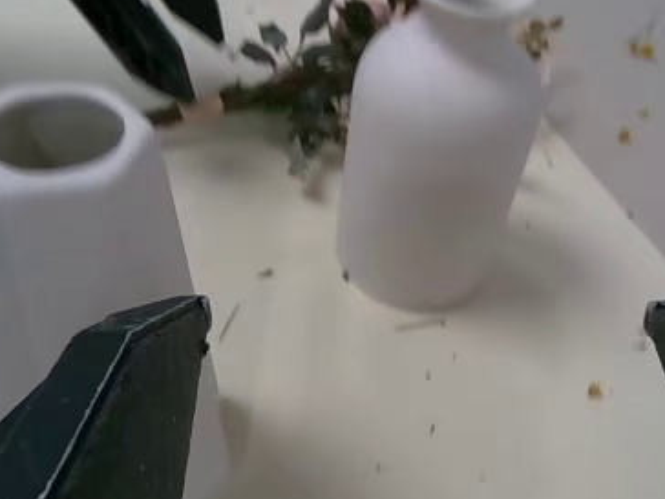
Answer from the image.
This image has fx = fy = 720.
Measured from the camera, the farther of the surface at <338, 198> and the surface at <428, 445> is the surface at <338, 198>.
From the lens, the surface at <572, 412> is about 0.301 m away.
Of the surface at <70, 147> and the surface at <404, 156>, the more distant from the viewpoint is the surface at <404, 156>.
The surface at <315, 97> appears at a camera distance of 0.384 m.
